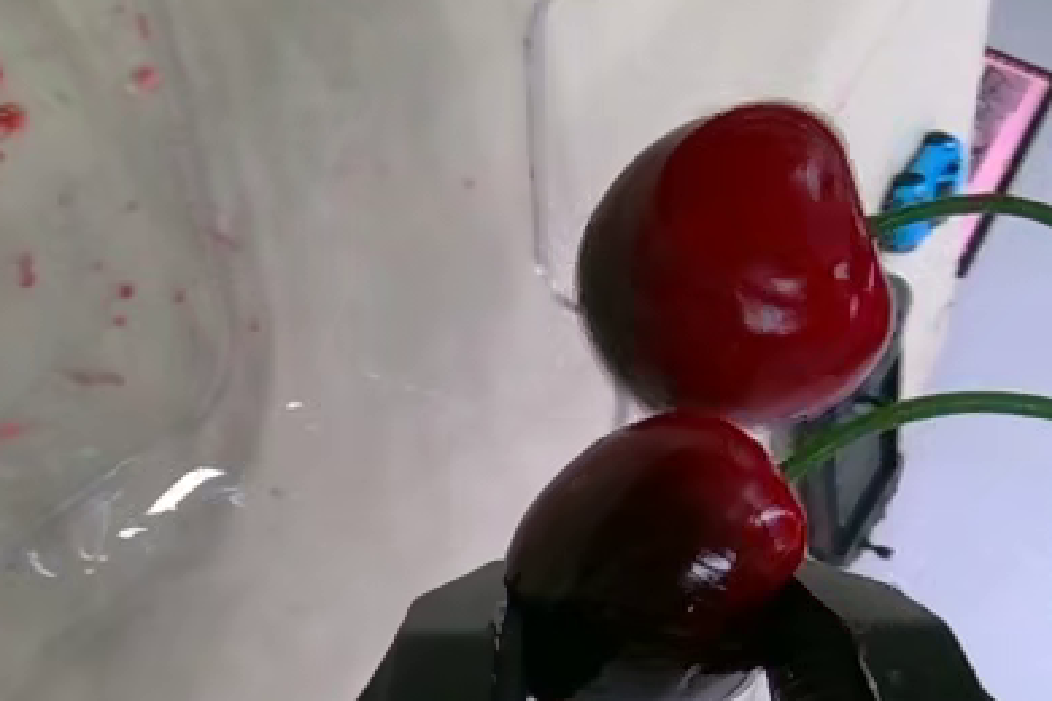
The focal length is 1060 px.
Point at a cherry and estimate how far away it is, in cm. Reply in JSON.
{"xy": [729, 273], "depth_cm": 9.2}
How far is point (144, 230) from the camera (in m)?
0.175
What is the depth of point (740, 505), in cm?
8.9
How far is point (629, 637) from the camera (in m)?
0.091
